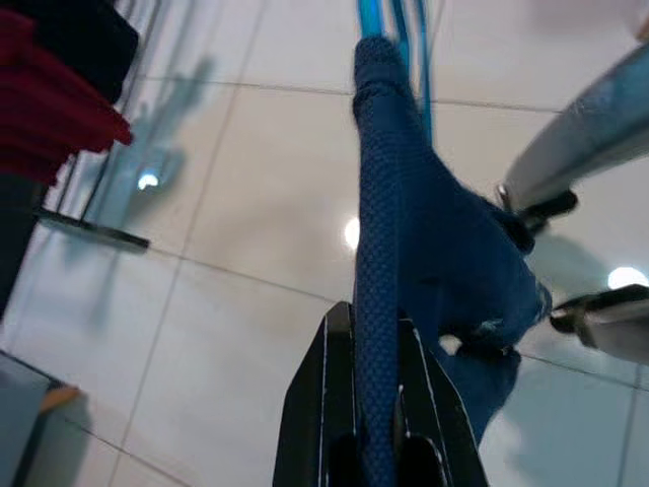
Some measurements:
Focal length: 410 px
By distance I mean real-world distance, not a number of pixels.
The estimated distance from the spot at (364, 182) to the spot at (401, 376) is 3.8 centimetres.
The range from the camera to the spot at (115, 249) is 117.1 centimetres.
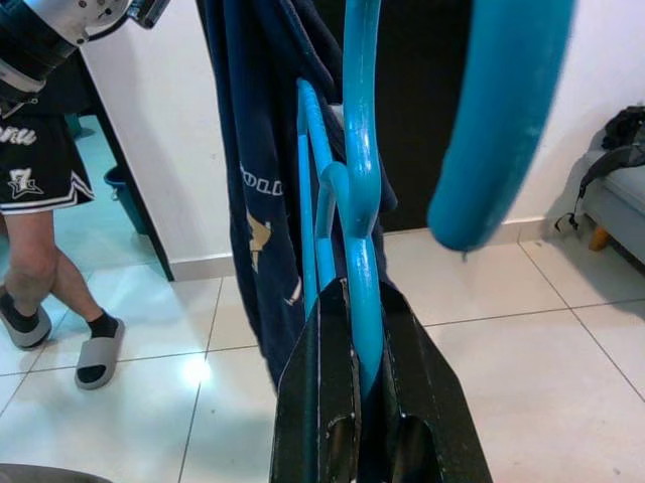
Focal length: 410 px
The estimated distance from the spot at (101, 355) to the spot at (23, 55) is 106.2 centimetres.
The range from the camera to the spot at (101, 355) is 113.7 centimetres.
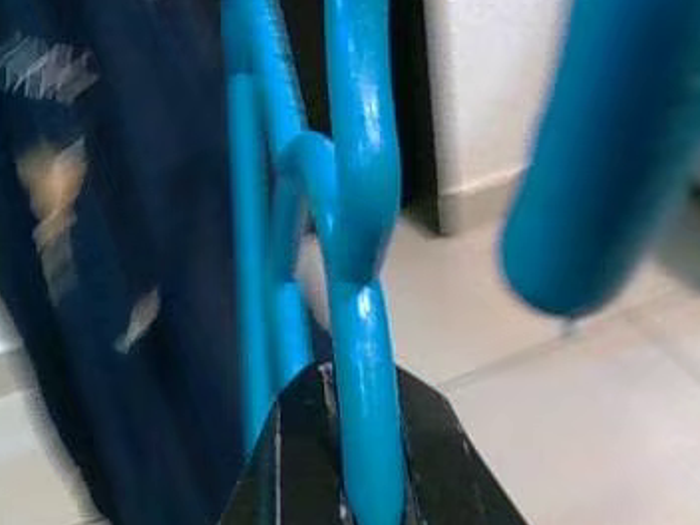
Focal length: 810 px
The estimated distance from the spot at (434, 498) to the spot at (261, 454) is 1.7 centimetres.
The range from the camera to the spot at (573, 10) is 6.4 centimetres.
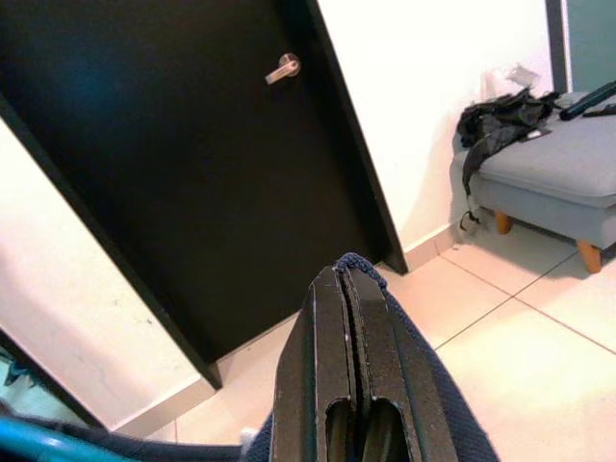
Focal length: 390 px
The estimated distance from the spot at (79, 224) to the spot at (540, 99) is 137.5 centimetres.
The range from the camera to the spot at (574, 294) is 102.4 centimetres.
